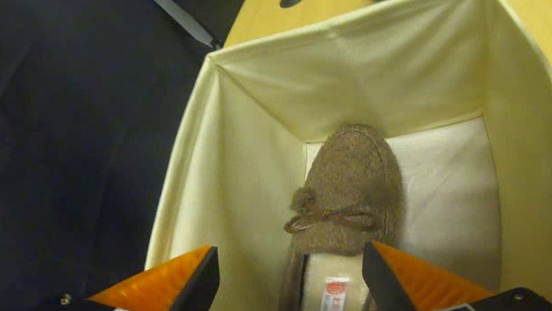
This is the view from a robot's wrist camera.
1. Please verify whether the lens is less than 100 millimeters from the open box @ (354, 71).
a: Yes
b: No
b
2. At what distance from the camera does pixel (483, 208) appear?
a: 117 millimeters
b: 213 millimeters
b
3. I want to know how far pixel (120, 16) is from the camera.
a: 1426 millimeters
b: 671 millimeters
b
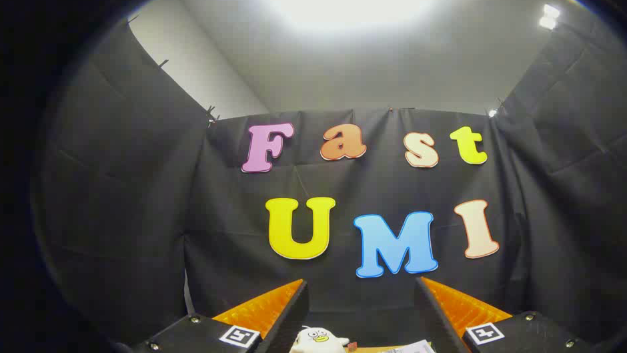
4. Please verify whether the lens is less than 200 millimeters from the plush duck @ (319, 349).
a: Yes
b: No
b
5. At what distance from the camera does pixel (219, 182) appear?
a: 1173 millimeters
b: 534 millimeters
a
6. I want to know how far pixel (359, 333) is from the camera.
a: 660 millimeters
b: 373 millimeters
a
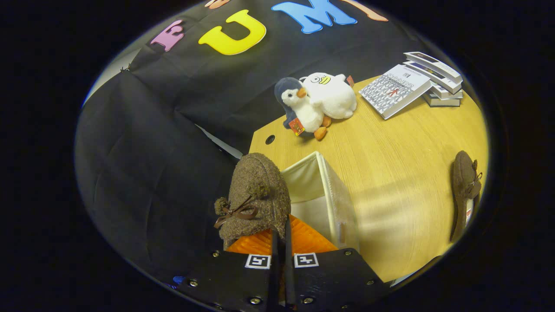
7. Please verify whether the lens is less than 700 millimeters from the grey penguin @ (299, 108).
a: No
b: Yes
b
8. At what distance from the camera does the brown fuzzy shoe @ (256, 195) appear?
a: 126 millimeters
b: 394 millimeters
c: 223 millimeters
a
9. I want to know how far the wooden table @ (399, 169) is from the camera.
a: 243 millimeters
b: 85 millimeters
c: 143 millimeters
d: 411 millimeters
a
